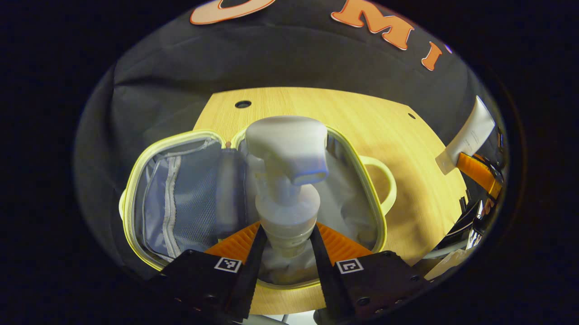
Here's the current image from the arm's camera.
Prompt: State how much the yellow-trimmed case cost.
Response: Can't tell from the photo.

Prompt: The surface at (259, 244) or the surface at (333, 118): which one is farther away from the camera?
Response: the surface at (333, 118)

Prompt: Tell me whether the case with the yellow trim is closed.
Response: No, the case is open.

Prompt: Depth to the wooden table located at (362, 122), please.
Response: around 43 cm

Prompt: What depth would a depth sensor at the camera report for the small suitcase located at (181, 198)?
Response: around 20 cm

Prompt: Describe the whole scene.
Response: A gripper with black and orange fingers is at a white spray bottle above an open, yellow-trimmed case on a light wooden table. Dark fabric with orange letters hangs behind the table, and another white and orange object is visible on the right.

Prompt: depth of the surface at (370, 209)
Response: around 20 cm

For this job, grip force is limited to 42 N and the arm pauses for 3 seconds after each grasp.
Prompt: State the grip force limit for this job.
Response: The grip force limit is 42 N.

